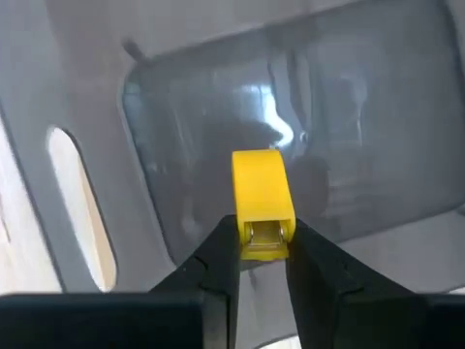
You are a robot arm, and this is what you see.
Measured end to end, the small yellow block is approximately 0.04 m.
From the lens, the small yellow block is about 0.10 m away.
